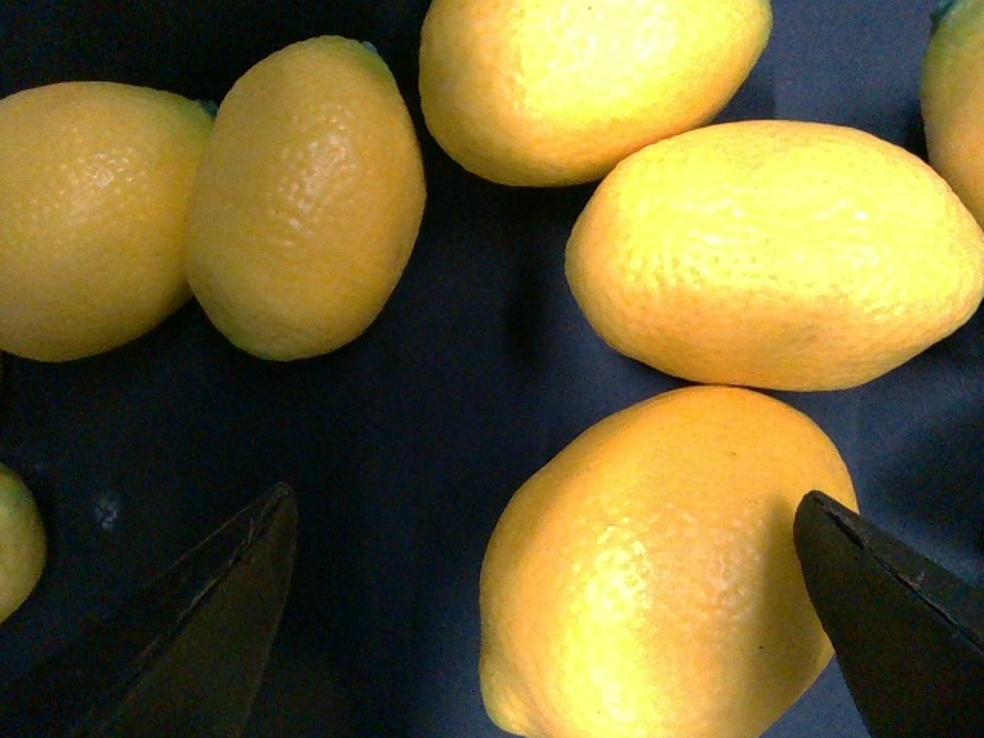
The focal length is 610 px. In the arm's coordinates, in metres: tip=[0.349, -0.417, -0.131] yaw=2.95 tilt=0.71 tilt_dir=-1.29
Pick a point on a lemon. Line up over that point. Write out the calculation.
Lemon: pixel (661, 571)
Spot straight below the gripper: (552, 509)
Error right in the image ≈ 0.019 m
Error up in the image ≈ -0.009 m
Image right, in the arm's axes = (cos(yaw), sin(yaw)) = (cos(2.95), sin(2.95)) = (-0.982, 0.190)
Image up, in the arm's axes = (-sin(yaw), cos(yaw)) = (-0.190, -0.982)
Move = error right × image right + error up × image up = 0.019 × (-0.982, 0.190) + (-0.009) × (-0.190, -0.982) = (-0.017, 0.012) m
Target = tip + move = (0.349, -0.417) + (-0.017, 0.012) = (0.332, -0.405) m
Length of the move = √((-0.017)² + 0.012²) = 0.021 m
Lined up already (within 0.02 m)? 0.021 ≥ 0.02, so no
